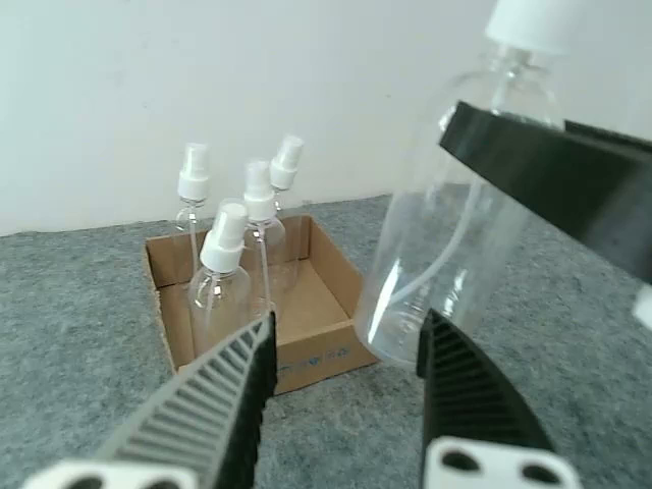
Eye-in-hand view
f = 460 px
Pixel column 315, row 313 is further than pixel column 289, row 464 by how much? The difference in camera distance, pixel column 315, row 313 minus pixel column 289, row 464, is 5.0in.
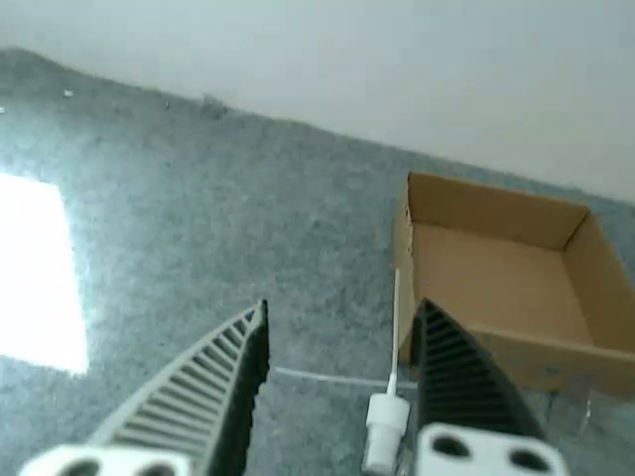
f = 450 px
The cardboard box at column 476, row 208 is further than the loose spray tops at column 386, row 427 by how much? The difference in camera distance, the cardboard box at column 476, row 208 minus the loose spray tops at column 386, row 427, is 6.7in.
